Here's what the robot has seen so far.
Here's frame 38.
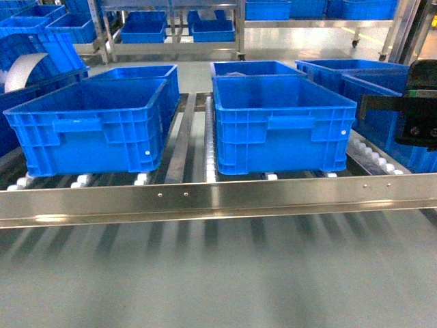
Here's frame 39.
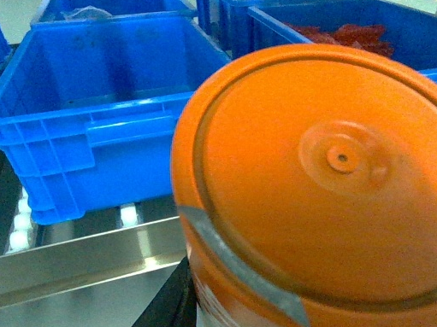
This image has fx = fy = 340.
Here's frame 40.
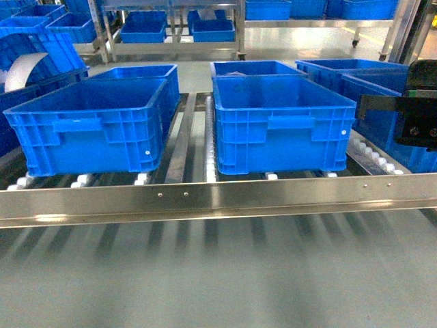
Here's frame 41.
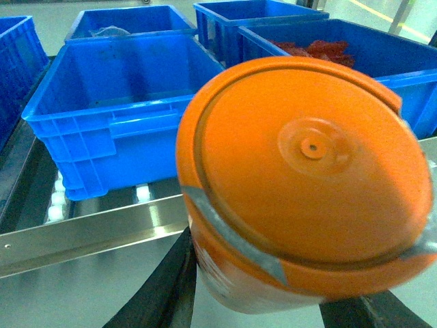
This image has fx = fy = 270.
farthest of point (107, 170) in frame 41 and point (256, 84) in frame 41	point (107, 170) in frame 41
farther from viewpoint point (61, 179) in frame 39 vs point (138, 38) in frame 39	point (138, 38) in frame 39
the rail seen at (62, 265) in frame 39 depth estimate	0.439 m
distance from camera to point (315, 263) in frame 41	0.061 m
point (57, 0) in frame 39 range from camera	1.016 m
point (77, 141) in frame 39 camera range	0.409 m
